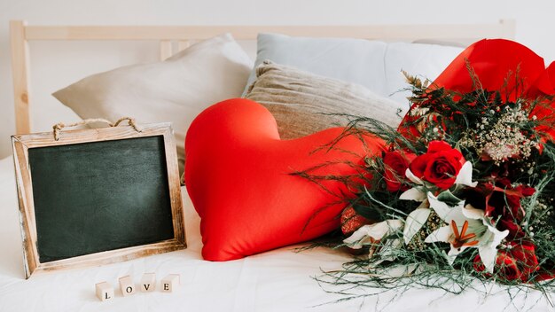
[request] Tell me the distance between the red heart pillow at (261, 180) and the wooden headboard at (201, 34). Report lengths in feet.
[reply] Around 3.4 ft, point to point.
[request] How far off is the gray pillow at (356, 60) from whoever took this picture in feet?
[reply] 7.4 ft from the camera.
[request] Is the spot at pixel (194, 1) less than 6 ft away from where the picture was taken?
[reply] No.
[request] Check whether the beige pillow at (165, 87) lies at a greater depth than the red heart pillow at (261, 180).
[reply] Yes.
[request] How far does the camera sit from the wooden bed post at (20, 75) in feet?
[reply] I'd estimate 8.5 ft.
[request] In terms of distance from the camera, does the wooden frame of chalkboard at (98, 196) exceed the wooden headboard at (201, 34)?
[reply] No.
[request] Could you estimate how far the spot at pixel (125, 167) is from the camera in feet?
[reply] Maybe 5.5 ft.
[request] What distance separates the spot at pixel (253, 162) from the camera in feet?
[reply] The spot at pixel (253, 162) sits about 5.4 ft away.
